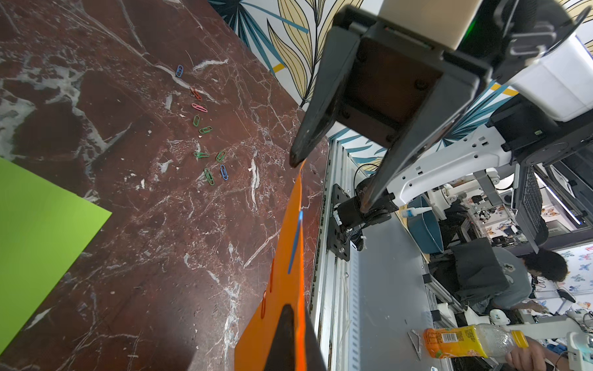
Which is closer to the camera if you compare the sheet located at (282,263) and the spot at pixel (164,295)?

The sheet located at (282,263)

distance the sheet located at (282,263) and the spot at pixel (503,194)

~97.4 cm

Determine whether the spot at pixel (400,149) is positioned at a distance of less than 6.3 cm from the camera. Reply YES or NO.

NO

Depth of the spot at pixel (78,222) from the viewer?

~21.6 cm

